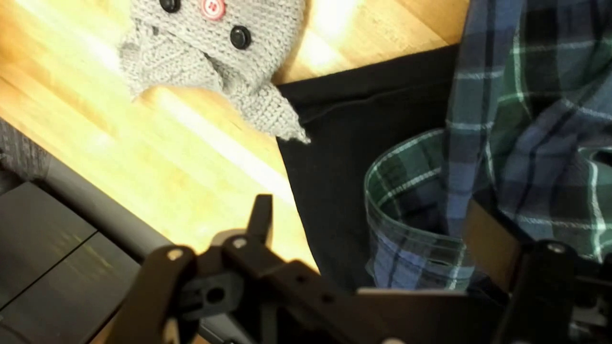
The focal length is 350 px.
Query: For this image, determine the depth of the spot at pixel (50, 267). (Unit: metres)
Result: approx. 1.957 metres
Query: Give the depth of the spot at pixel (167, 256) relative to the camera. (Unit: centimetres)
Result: approx. 10.3 centimetres
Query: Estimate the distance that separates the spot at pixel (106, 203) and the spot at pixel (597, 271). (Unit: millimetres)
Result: approx. 2477 millimetres
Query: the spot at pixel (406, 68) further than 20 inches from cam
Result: no
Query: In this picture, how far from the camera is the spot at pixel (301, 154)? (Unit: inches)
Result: approx. 12.7 inches
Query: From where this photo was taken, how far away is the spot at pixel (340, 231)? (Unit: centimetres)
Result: approx. 35.4 centimetres
